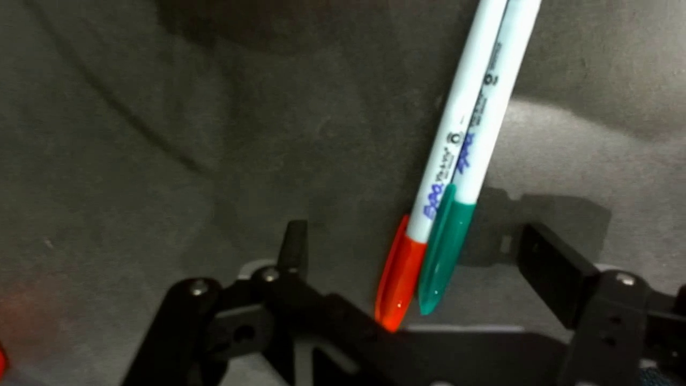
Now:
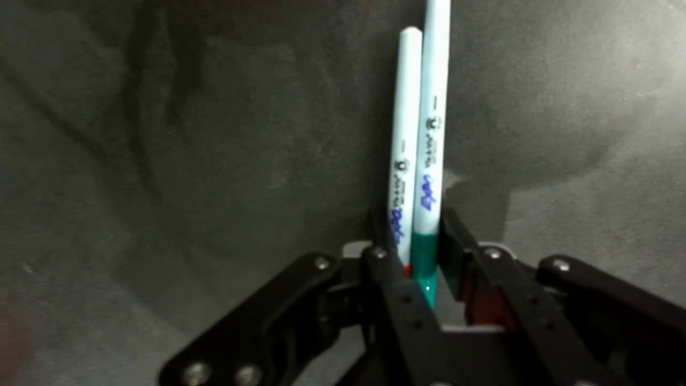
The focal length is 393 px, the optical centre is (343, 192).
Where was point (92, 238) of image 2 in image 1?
[103, 216]
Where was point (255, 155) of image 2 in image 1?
[254, 136]
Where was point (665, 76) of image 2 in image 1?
out of view
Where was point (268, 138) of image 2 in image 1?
[267, 117]
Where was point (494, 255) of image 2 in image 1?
on the gripper
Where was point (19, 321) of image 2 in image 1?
[43, 292]
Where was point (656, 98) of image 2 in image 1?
out of view
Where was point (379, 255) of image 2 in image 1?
on the gripper
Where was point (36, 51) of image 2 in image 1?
[43, 28]
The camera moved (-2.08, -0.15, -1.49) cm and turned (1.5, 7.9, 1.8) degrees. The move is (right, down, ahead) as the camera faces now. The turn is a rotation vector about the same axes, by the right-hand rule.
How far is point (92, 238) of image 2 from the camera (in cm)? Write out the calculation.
Match in image 1: (103, 216)
Lens distortion: small
Without the rotation = (103, 216) rotated by (-1.5, -7.9, -1.8) degrees = (22, 239)
Parallax in x = 22 - 92 = -70 px
Pixels from centre = 22 - 343 = -321 px
Depth = (focal length × move right - pixels from centre × move ahead) / parallax = (393 × (-2.08) - (-321) × (-1.49)) / (-70) = (-817.44 - 478.29) / (-70) = -1295.73 / (-70) = 18.5 cm
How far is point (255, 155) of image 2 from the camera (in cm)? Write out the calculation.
Match in image 1: (254, 136)
Lens distortion: small
Without the rotation = (254, 136) rotated by (-1.5, -7.9, -1.8) degrees = (194, 148)
Parallax in x = 194 - 255 = -61 px
Pixels from centre = 194 - 343 = -149 px
Depth = (focal length × move right - pixels from centre × move ahead) / parallax = (393 × (-2.08) - (-149) × (-1.49)) / (-61) = (-817.44 - 222.01) / (-61) = -1039.45 / (-61) = 17.0 cm
